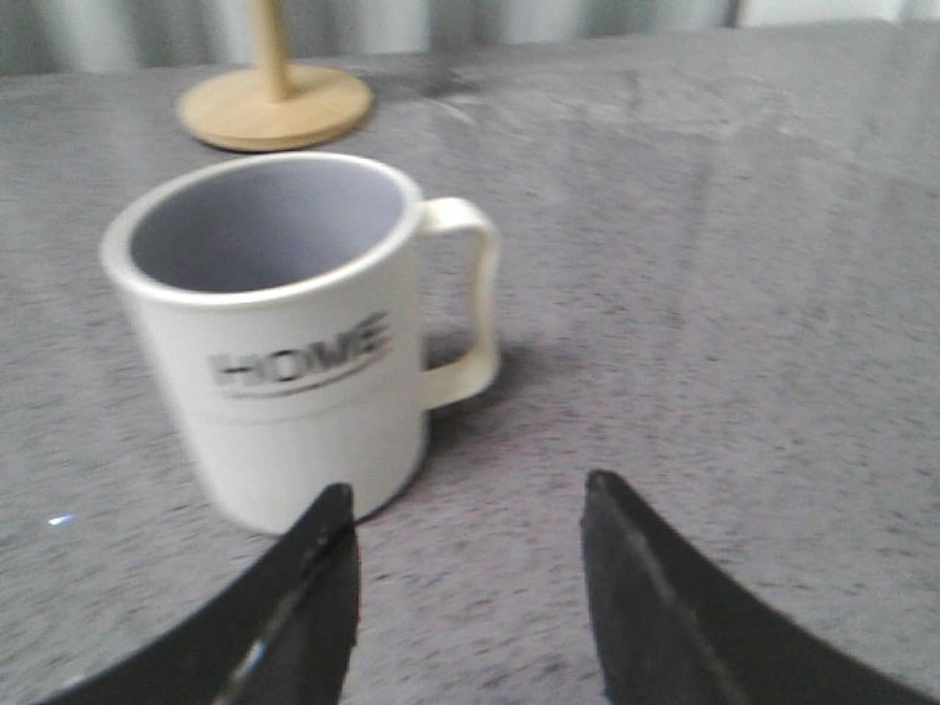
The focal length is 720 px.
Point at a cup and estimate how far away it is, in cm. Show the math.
Pixel: (262, 272)
Edge pixels: (164, 394), (498, 245)
Span in the image = sqrt((498 - 164)^2 + (394 - 245)^2) = 366 px
Physical span ≈ 11.1 cm
Distance from the camera = focal length * physical span / span in the image = 720 * 11.1 / 366 = 21.8 cm
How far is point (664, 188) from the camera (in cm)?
41.0
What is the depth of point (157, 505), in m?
0.245
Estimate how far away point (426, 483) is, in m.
0.248
